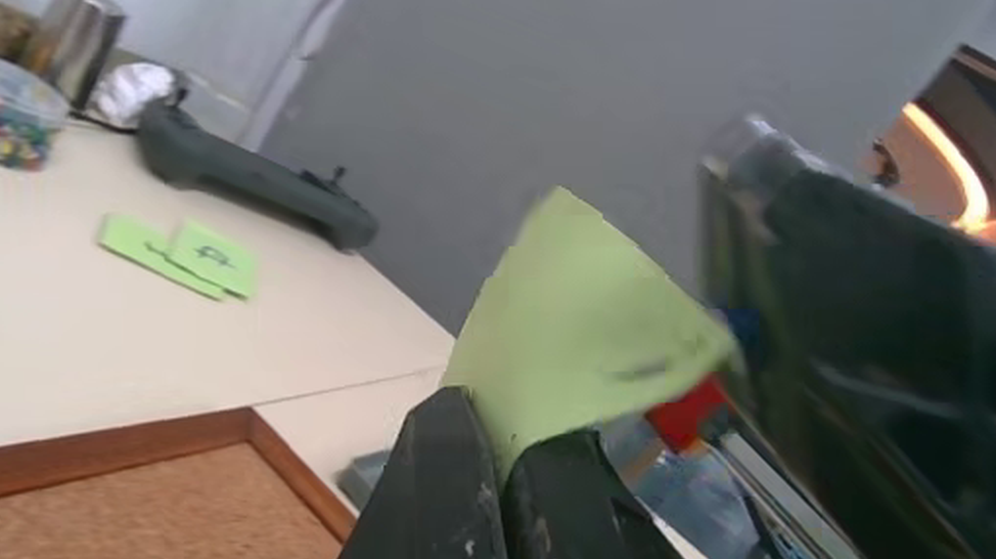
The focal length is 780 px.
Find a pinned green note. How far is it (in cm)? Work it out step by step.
Location: (204, 253)
Opposite edges: (173, 237), (252, 279)
Apparent span = sqrt((252 - 173)^2 + (279 - 237)^2) = 89 px
Physical span: about 5.7 cm
Distance = focal length * physical span / apparent span = 780 * 5.7 / 89 = 50.0 cm
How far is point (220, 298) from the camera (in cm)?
46.8
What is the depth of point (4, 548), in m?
0.212
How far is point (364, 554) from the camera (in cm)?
6.6
